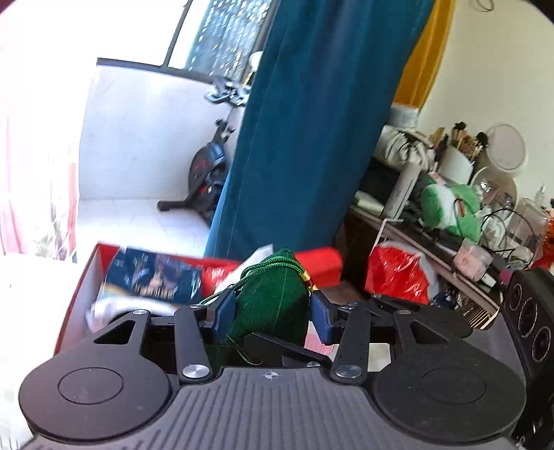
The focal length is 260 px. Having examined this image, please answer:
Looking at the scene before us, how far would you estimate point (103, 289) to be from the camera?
28.6cm

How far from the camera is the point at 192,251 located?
148.1 cm

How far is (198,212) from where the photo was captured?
1.861 meters

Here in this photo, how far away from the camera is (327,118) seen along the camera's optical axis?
44.5 cm

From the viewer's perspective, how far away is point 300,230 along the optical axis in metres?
0.570

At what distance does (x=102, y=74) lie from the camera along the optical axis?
120.4 cm

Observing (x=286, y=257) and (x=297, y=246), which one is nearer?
(x=286, y=257)

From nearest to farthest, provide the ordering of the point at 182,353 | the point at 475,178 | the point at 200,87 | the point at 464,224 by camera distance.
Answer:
the point at 182,353 < the point at 464,224 < the point at 475,178 < the point at 200,87

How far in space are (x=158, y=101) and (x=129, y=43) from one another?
54.2cm

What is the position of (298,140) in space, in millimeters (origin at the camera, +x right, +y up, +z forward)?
(48, 177, 465)

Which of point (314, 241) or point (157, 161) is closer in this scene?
point (314, 241)

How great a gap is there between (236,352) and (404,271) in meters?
0.451

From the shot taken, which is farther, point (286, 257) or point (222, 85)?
point (222, 85)

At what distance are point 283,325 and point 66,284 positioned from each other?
1.542 feet

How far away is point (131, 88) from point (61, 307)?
1664 millimetres

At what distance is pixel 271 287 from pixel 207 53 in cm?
219.6

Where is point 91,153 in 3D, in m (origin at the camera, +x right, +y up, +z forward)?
(-1.283, 0.573, 1.435)

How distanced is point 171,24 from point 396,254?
81.44 inches

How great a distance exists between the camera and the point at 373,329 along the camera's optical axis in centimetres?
8.9

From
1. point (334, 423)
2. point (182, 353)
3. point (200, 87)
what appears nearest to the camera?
point (334, 423)

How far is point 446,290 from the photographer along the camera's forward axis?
20.02 inches

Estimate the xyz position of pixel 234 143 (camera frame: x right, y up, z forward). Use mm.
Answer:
(-250, 591, 1606)

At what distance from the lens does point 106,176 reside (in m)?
1.586
